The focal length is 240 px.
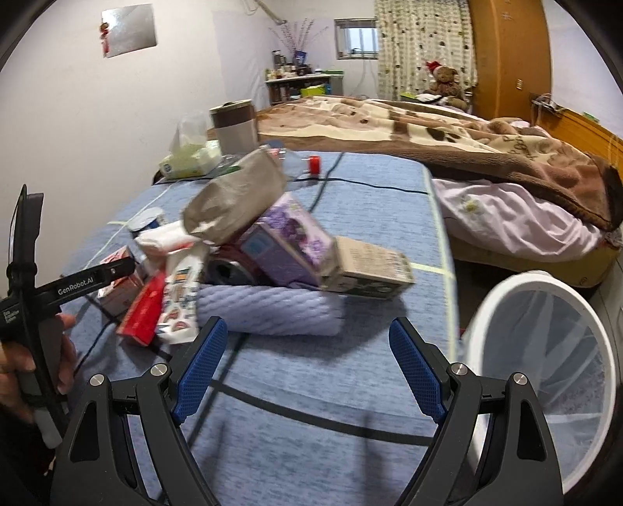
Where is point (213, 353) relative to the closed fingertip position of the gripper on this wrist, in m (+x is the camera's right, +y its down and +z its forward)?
(-0.042, 0.005, -0.035)

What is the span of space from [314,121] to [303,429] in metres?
1.005

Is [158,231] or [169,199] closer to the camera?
[158,231]

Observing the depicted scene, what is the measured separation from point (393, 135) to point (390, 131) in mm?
68

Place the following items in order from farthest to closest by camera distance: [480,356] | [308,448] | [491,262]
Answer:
[491,262], [480,356], [308,448]

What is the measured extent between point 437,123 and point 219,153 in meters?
0.864

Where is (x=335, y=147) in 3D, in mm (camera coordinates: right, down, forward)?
(82, -304, 606)

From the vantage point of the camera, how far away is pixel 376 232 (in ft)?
0.848

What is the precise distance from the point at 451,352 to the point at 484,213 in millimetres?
443

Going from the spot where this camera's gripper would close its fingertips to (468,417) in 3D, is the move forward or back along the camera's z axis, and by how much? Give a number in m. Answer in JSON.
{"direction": "back", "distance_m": 0.083}

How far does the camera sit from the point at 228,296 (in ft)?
0.554

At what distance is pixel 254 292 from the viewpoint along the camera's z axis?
0.564ft

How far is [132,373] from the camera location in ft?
0.510

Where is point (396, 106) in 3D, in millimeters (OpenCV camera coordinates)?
(613, -1026, 1293)

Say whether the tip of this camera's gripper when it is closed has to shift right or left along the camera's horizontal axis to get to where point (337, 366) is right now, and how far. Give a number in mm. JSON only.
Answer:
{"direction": "right", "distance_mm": 22}

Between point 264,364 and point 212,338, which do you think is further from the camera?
point 264,364

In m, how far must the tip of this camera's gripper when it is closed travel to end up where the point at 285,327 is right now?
0.041

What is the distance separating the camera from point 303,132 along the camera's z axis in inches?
29.96

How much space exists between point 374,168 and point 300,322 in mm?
320

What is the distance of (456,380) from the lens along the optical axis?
0.205ft

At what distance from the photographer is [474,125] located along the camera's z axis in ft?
2.423

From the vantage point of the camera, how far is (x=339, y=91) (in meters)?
2.068

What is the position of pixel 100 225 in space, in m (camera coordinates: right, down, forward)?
(-1.099, -0.176, 0.931)

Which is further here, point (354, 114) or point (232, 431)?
point (354, 114)

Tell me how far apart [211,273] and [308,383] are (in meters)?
0.114

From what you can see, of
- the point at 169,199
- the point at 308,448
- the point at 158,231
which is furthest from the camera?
the point at 169,199

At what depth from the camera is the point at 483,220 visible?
1.409ft
